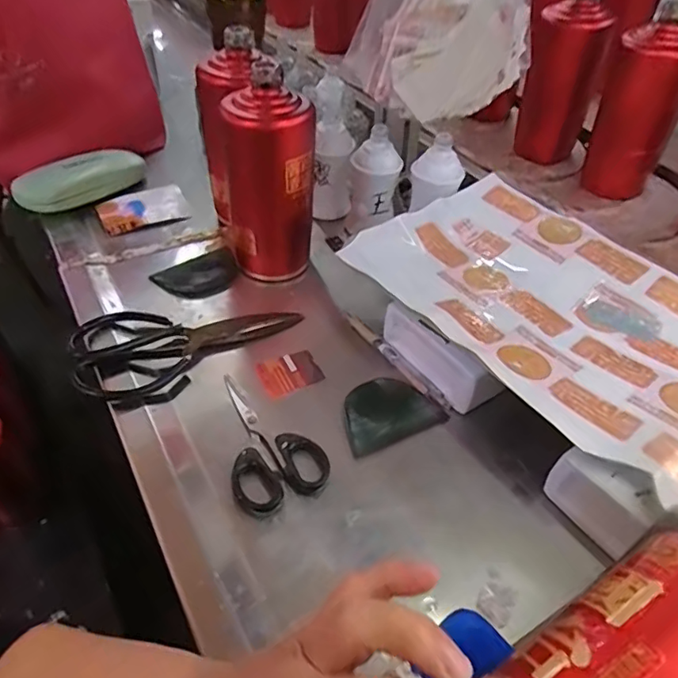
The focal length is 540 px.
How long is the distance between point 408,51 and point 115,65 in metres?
0.393

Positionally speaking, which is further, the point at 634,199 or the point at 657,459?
the point at 634,199

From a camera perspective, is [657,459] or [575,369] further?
[575,369]

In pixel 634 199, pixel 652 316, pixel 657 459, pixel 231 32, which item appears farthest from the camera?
pixel 634 199

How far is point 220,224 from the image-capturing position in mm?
624

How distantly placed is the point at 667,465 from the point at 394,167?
1.218 ft

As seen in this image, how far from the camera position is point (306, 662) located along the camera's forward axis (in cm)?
20.8

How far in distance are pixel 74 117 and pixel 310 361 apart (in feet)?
1.481

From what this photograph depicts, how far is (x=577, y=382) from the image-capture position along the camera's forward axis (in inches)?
15.57

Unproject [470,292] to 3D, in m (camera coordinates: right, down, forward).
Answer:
(0.119, -0.042, 0.485)

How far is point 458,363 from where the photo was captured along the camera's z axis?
424mm

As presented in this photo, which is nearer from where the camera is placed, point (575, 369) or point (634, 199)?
point (575, 369)

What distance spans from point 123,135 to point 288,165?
0.367 metres

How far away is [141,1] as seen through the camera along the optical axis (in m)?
1.008

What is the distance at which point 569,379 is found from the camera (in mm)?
398

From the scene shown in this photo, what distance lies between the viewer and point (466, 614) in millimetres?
305

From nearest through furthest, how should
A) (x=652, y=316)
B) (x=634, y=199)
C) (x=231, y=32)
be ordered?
(x=652, y=316), (x=231, y=32), (x=634, y=199)

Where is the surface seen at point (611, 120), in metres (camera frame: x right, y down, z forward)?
(0.299, -0.240, 0.594)

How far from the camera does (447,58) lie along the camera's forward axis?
47.8 cm

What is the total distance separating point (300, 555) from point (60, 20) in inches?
24.10

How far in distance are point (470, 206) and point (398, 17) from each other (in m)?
0.189

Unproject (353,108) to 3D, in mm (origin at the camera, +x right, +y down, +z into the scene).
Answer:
(17, -269, 630)

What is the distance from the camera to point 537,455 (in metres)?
0.404
